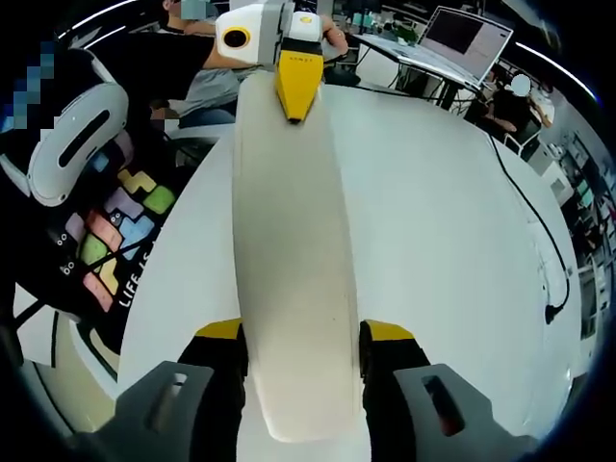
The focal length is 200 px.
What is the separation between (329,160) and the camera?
0.101 m

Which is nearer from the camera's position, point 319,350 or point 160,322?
point 319,350

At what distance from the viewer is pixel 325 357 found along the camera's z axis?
81 millimetres

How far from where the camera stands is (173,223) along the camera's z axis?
6.99 inches

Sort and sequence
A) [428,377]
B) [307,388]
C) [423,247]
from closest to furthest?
[428,377] → [307,388] → [423,247]

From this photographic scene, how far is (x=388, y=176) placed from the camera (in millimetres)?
222

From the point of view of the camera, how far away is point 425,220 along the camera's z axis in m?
0.194

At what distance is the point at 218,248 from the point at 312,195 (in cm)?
11.1

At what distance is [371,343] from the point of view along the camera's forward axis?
8.0 cm

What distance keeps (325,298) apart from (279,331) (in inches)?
1.01

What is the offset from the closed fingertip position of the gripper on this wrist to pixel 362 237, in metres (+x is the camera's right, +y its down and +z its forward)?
(0.040, -0.048, 0.052)

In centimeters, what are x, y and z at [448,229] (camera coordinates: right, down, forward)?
(16.1, 0.0, 19.0)

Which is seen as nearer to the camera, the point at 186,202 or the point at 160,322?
the point at 160,322

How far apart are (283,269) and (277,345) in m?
0.035

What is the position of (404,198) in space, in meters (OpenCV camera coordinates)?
(0.111, -0.034, 0.207)

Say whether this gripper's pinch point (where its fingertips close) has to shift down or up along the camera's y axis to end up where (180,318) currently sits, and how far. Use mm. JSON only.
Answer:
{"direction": "down", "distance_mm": 18}

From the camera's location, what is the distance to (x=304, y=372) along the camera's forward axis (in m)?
0.077

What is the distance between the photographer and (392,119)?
30.1 cm

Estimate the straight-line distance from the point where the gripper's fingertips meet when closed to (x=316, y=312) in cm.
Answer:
4.7

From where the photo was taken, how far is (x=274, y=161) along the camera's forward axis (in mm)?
97

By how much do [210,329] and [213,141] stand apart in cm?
39.5

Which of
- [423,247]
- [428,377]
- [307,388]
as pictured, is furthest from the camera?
[423,247]

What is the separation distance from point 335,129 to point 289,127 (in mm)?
194

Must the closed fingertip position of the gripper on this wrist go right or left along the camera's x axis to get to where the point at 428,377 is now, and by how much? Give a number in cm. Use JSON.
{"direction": "right", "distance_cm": 3.2}

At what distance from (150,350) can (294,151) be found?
196 mm

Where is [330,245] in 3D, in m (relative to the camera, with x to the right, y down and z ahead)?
(0.012, 0.008, 0.094)

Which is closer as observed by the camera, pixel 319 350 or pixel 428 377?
pixel 428 377
